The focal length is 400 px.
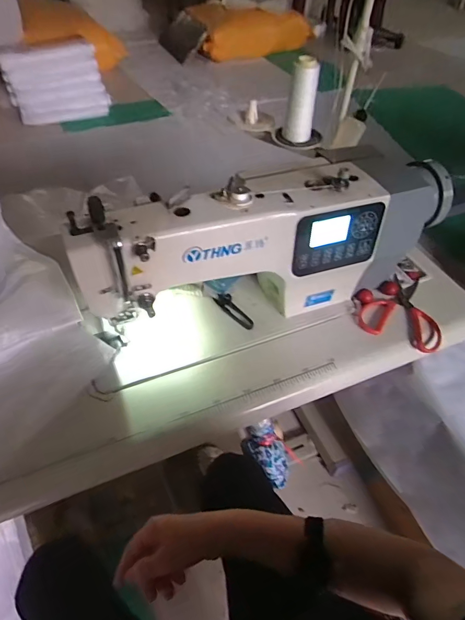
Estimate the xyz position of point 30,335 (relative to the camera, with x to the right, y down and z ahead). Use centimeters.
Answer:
(-30.6, 3.9, 60.8)

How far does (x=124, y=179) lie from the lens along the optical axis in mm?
1894

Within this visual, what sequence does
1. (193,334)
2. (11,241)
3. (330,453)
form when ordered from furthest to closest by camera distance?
1. (330,453)
2. (11,241)
3. (193,334)

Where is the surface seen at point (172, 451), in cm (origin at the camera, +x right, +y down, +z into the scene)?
(-8.6, 20.1, 57.0)

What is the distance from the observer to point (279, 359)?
647 mm

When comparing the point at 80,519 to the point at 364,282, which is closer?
the point at 364,282

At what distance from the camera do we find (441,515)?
2.933 ft

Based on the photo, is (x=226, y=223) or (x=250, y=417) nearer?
(x=226, y=223)

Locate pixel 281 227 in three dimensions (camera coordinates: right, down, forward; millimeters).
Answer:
(70, -117, 567)

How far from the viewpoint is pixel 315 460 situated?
1.298m

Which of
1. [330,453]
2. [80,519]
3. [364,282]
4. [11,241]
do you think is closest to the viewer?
[11,241]

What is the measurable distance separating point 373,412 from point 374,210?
24.92 inches

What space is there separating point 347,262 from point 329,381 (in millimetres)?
194

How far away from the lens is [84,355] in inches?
24.62

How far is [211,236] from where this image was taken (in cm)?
53.8

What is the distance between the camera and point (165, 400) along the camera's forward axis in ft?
1.937

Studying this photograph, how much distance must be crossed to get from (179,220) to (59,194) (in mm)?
1411

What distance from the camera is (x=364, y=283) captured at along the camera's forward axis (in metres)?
0.937

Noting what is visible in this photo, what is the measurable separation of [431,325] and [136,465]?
54.6cm

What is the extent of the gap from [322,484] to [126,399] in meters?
0.896

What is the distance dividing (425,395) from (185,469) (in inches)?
27.19

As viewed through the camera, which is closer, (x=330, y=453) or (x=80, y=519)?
(x=80, y=519)

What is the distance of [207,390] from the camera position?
597mm
